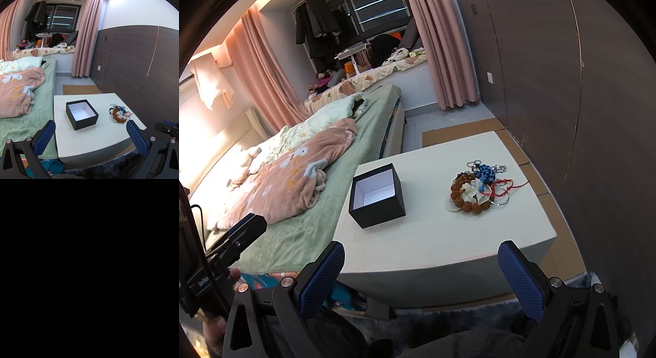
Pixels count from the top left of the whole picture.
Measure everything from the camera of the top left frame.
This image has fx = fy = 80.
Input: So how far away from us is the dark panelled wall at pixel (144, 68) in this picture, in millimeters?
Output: Roughly 694mm
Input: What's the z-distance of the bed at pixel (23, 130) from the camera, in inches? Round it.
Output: Roughly 9in
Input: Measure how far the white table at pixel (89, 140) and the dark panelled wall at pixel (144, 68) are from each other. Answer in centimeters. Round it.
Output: Roughly 80cm
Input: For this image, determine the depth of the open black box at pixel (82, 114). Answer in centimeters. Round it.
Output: Roughly 39cm
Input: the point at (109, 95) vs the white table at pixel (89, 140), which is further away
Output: The point at (109, 95)
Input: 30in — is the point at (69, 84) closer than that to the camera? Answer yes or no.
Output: No
